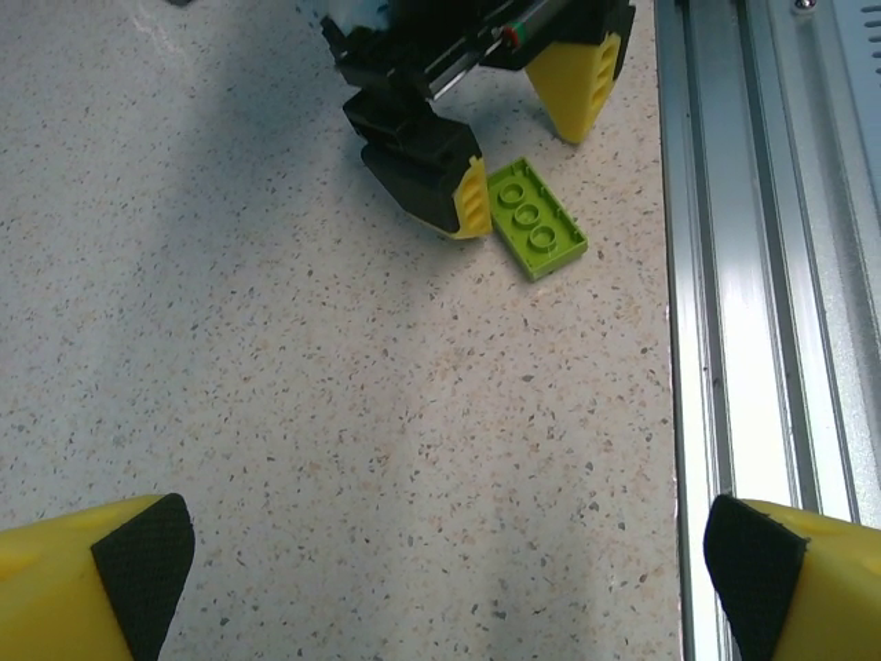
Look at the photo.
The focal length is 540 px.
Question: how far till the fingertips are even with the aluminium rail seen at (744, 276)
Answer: 16.5 cm.

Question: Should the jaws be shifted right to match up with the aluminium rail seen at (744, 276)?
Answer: Yes.

